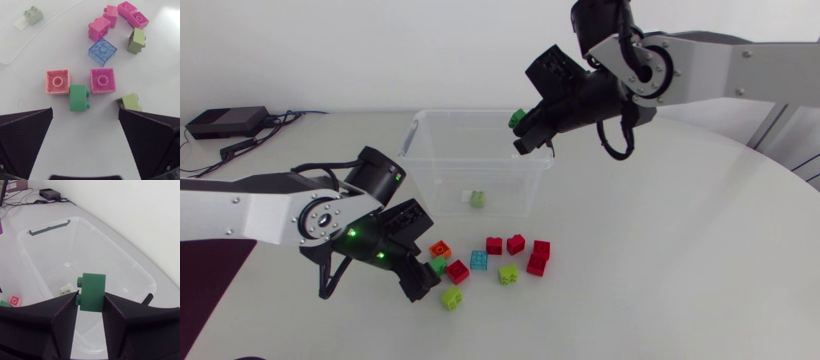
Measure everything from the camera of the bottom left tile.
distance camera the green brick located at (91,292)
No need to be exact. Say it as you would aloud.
Four inches.
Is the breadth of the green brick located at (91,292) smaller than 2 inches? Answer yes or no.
Yes.
